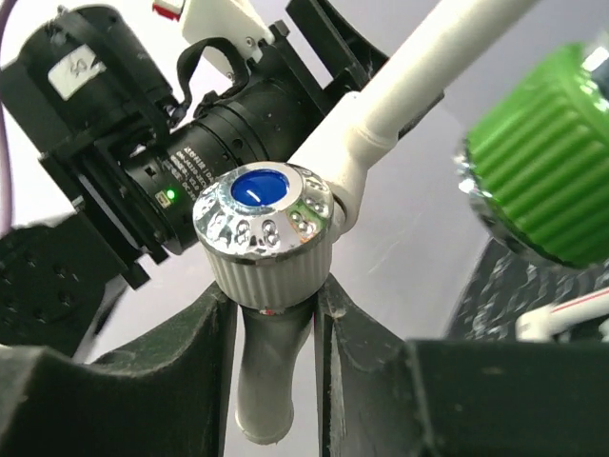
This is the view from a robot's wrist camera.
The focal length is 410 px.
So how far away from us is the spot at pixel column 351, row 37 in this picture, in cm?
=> 24 cm.
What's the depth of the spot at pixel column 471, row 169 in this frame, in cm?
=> 8 cm.
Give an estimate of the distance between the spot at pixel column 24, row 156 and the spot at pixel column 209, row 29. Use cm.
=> 45 cm.
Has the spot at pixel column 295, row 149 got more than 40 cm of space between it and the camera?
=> No.
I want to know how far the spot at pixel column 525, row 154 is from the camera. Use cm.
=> 7 cm.
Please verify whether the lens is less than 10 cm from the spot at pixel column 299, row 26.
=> No.
